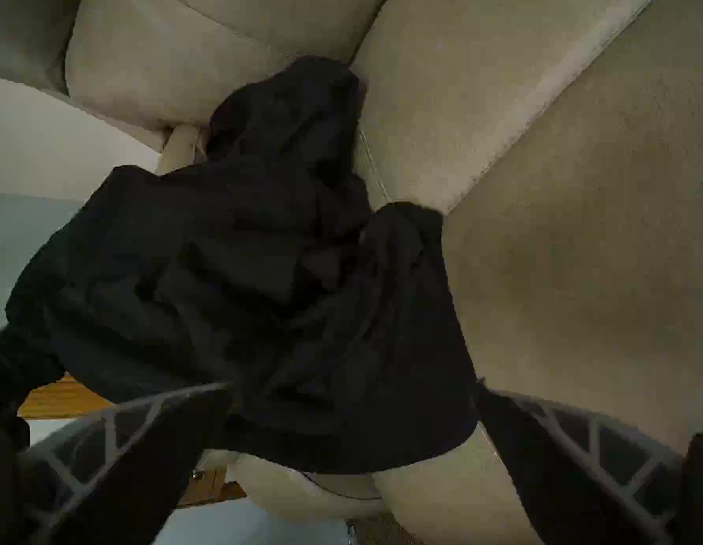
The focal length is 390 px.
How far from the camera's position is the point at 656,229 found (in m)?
0.171

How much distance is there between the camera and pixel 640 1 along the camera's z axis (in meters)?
0.186

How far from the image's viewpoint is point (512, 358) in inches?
9.30

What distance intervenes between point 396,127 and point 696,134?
0.244 meters

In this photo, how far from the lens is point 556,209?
0.217 meters

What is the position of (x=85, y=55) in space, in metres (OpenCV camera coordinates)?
(-0.365, -0.302, 0.468)

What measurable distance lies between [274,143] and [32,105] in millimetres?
1108

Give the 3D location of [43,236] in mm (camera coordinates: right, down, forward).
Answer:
(-1039, -128, 1175)

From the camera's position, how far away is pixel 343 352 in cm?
28.6

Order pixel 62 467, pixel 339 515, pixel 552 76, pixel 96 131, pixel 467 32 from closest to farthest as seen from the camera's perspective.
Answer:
pixel 62 467 < pixel 552 76 < pixel 467 32 < pixel 339 515 < pixel 96 131

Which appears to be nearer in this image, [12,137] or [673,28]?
[673,28]

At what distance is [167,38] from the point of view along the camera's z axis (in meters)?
0.432

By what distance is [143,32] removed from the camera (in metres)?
0.430

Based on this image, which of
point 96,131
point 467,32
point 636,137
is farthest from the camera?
point 96,131

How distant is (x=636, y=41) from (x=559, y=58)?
0.168 ft

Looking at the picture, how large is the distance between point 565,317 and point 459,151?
15.3 centimetres

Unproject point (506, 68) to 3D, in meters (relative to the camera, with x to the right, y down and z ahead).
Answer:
(0.109, -0.144, 0.260)

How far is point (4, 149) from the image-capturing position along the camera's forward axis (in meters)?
1.045

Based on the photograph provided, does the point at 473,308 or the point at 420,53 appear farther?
the point at 420,53

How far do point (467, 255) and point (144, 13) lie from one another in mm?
465

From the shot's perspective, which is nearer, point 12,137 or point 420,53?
point 420,53

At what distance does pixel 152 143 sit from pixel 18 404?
484 millimetres

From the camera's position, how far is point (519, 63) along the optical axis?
252mm
